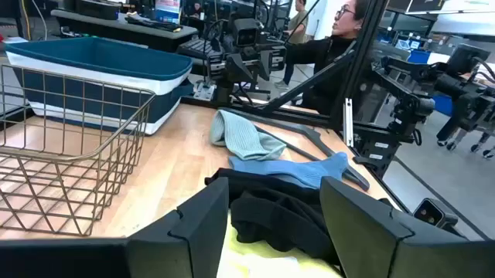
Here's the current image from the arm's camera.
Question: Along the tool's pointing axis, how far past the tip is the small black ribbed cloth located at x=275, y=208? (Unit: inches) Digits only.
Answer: 3

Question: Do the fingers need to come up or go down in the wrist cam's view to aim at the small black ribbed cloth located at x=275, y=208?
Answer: down

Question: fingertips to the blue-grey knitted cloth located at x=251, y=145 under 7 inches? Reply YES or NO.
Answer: NO

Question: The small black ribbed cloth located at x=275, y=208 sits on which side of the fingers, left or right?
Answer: right

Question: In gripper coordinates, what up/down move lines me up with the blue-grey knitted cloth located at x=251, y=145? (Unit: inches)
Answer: down by 5

